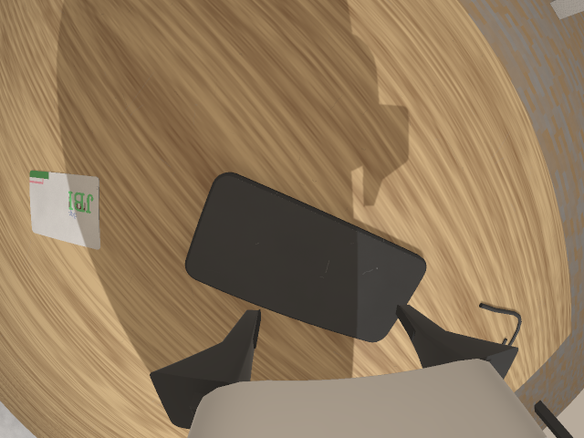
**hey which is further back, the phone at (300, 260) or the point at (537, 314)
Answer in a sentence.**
Depth comparison of the phone at (300, 260) and the point at (537, 314): the farther is the point at (537, 314).

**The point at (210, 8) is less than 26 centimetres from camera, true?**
Yes.

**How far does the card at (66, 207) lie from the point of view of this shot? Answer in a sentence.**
The card at (66, 207) appears at a camera distance of 15.7 centimetres.

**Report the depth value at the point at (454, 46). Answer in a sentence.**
In camera coordinates, the point at (454, 46) has a depth of 14.2 centimetres.

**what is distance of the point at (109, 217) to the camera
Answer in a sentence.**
The estimated depth of the point at (109, 217) from the camera is 16.1 centimetres.

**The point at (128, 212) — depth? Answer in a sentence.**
Relative to the camera, the point at (128, 212) sits at a depth of 16.1 centimetres.

